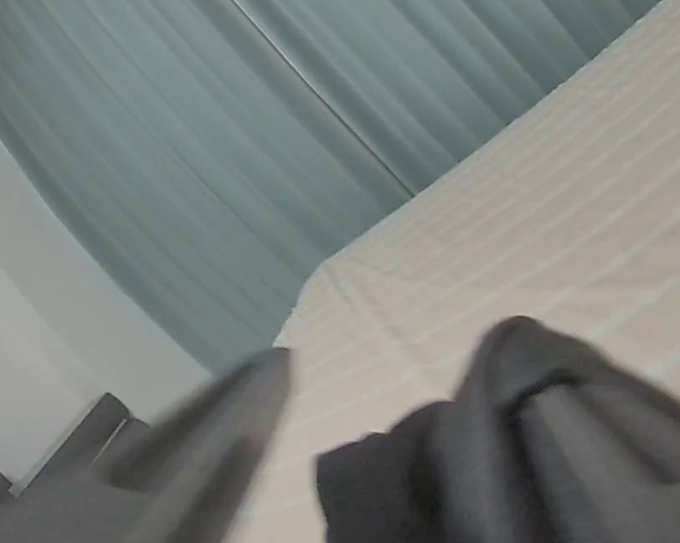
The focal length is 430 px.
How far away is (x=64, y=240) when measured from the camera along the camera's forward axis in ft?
7.294

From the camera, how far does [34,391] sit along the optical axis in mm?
2068

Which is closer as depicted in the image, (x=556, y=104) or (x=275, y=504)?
(x=275, y=504)

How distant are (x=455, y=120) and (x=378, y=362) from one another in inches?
39.49

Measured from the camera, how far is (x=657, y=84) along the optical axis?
0.562 meters

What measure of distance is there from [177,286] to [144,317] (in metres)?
0.346

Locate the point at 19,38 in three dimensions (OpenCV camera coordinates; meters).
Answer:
(-1.656, -1.018, 1.698)

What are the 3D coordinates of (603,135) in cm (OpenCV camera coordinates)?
(44.0, -20.3, 62.0)

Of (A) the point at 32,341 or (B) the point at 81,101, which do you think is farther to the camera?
(A) the point at 32,341

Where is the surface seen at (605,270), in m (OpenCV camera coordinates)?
(0.290, 0.014, 0.439)

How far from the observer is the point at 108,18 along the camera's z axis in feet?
4.966

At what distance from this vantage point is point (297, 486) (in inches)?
23.97

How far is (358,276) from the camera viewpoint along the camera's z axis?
3.589ft

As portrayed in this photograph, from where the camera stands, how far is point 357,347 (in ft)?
2.631

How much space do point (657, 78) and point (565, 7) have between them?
72.6cm

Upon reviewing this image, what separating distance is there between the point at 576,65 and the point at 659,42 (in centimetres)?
59.4

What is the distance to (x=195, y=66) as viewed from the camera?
1534 millimetres

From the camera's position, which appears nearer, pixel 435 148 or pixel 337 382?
pixel 337 382

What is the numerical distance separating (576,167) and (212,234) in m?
1.678

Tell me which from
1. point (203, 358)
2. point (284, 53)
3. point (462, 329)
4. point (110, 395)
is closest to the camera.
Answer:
point (462, 329)

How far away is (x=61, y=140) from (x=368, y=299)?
1.912m

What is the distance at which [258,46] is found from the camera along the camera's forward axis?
141.7cm

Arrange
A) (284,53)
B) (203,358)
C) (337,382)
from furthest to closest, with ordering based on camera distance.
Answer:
(203,358)
(284,53)
(337,382)
